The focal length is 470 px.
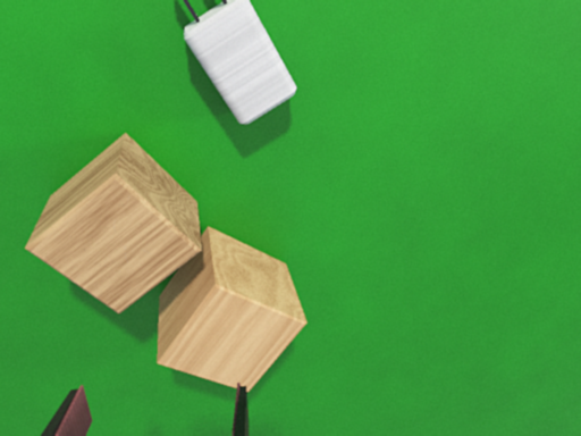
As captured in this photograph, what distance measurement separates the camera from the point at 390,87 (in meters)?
0.226

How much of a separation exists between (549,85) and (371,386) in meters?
0.224

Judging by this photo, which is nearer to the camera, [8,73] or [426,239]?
[8,73]

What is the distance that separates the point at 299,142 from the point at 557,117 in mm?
145

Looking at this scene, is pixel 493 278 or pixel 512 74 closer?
pixel 512 74

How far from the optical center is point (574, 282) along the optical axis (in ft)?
1.069

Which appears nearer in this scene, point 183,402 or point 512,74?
point 512,74

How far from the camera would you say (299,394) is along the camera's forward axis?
32.1 centimetres

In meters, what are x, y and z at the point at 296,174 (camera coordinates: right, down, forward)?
(0.003, -0.022, 0.238)

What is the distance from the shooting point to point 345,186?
248 millimetres

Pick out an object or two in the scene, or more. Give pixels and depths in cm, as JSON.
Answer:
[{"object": "plug", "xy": [240, 58], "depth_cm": 18.3}, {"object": "cube", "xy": [118, 226], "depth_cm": 17.9}, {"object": "block", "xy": [227, 312], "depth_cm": 20.7}]

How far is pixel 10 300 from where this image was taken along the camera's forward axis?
0.238 metres

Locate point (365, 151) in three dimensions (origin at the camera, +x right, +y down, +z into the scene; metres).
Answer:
(0.039, -0.034, 0.240)

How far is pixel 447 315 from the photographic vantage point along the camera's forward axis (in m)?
0.314

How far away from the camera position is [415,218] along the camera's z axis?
26.8 centimetres

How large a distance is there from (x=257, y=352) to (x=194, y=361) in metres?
0.029

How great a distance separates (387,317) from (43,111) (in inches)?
8.90

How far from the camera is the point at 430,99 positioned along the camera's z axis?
0.765 feet
